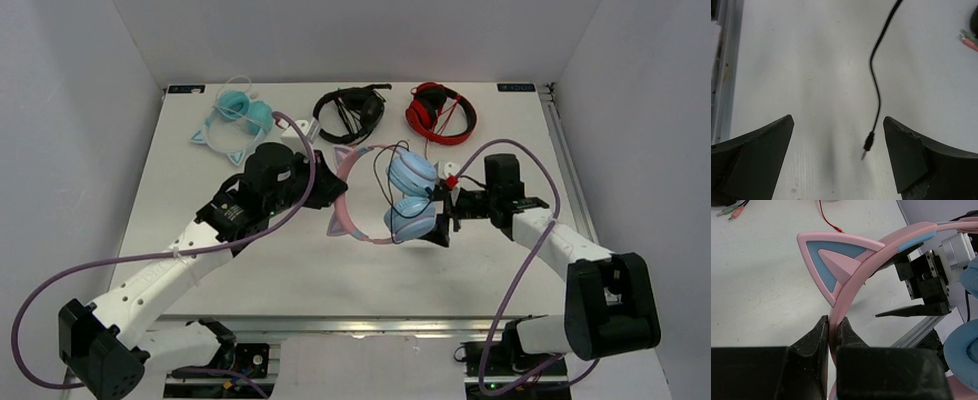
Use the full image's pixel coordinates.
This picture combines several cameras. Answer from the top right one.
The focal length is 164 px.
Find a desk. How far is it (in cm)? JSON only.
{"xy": [794, 62], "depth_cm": 30.5}
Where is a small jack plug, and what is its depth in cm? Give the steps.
Position in the image: (867, 144)
Edges: (864, 158), (872, 131)
Span in pixels = √((872 - 864)² + (158 - 131)²) = 28 px
Physical span ≈ 4.2 cm
Distance from the camera = focal length × physical span / span in pixels = 164 × 4.2 / 28 = 24.6 cm
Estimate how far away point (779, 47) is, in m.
0.32
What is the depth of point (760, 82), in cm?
29.2
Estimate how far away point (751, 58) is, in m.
0.31
